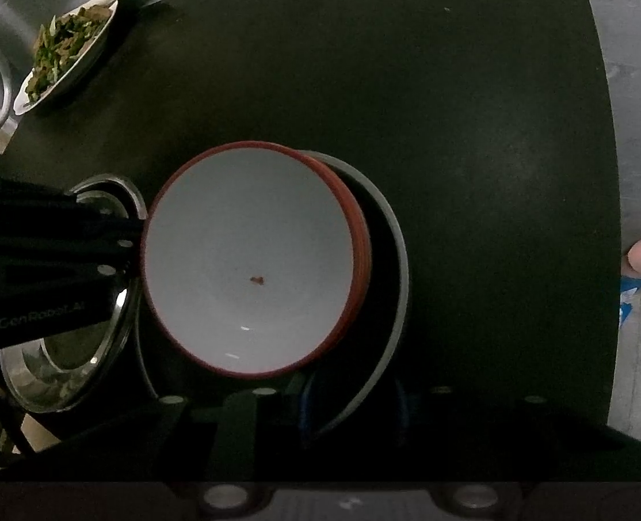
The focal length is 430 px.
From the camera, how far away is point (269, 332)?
160 mm

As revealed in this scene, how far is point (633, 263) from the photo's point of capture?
649 mm

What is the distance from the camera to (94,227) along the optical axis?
0.17m

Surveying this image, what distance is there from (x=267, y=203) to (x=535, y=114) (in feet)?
0.50

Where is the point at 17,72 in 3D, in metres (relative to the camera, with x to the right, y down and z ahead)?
(-0.583, -0.356, 0.612)

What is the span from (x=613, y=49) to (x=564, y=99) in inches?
10.33

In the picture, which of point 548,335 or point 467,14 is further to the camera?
point 467,14

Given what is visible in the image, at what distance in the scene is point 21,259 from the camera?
124 mm

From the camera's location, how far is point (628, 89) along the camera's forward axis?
1.234 feet

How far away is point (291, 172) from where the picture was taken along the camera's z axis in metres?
0.14

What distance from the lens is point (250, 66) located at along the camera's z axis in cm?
30.2

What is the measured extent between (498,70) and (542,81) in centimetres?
2.7

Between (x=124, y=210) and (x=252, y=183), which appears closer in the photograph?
(x=252, y=183)

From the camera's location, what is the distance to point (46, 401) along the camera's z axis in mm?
222

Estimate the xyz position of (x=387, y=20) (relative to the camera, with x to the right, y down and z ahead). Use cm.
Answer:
(4.4, -16.9, 26.7)

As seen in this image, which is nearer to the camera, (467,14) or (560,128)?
(560,128)

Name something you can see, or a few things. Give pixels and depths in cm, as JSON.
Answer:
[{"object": "steel bowl", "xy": [59, 364], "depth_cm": 24.4}, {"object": "tabletop", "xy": [461, 99], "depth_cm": 22.0}]

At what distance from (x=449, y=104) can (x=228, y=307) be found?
160 millimetres
